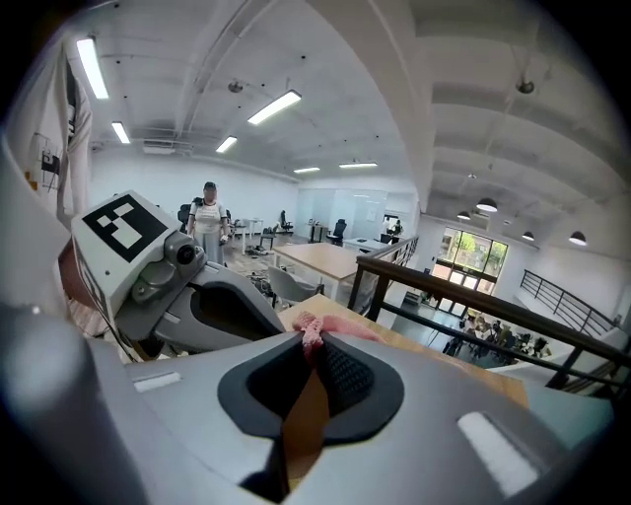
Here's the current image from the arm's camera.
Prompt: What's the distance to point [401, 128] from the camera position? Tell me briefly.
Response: Relative to the camera, point [401, 128] sits at a depth of 42 inches.

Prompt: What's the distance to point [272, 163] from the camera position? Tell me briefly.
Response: Relative to the camera, point [272, 163] sits at a depth of 228 inches.

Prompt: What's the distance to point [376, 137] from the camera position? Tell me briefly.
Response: Relative to the camera, point [376, 137] sits at a depth of 140 inches.

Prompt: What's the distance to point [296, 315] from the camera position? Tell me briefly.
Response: Relative to the camera, point [296, 315] sits at a depth of 27 inches.

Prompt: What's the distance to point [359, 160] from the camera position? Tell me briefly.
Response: Relative to the camera, point [359, 160] sits at a depth of 195 inches.

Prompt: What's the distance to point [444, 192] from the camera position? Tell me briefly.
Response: Relative to the camera, point [444, 192] sits at a depth of 201 inches.

